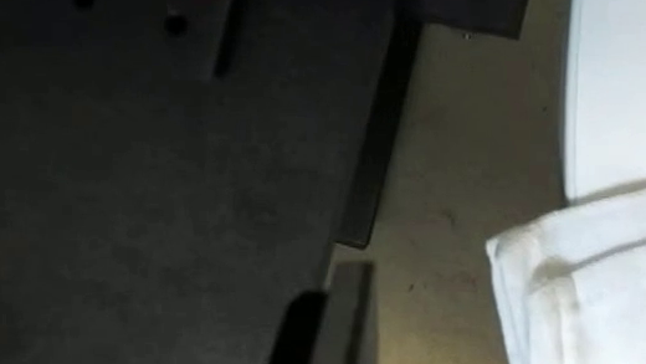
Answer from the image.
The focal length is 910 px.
1. How much distance separates the camera from the spot at (579, 45) in cm? Answer in JSON.
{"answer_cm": 24.7}
2. Compare the depth of the spot at (399, 281) and the spot at (613, 82); which is closer to the camera? Answer in JSON.
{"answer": "spot at (613, 82)"}
3. Looking at this photo, would you say the spot at (424, 231) is nearer to the camera than the spot at (599, 268)? Answer in JSON.
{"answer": false}
4. How far does the camera sit from the spot at (318, 32) in cm? Answer in JSON.
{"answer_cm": 25.1}
5. Estimate how far from the lens the spot at (75, 1) is. (Unit: cm) Answer in JSON.
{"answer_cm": 26.4}
6. What's the 3D distance the spot at (399, 281) to the spot at (424, 231) in cm? Answer in JSON.
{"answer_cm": 6.6}
